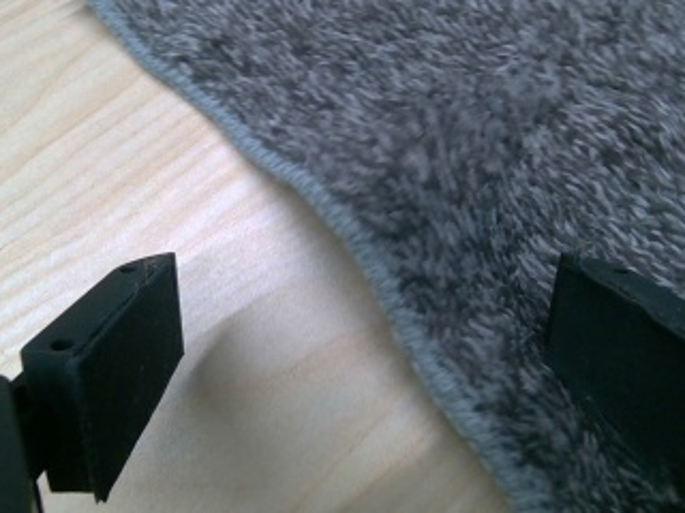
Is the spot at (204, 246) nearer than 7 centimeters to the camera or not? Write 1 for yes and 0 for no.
0
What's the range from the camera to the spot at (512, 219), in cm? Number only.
10
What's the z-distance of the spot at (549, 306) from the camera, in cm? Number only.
9
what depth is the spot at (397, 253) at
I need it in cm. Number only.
10
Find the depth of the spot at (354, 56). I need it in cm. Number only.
13
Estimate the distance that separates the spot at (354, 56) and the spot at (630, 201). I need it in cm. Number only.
8
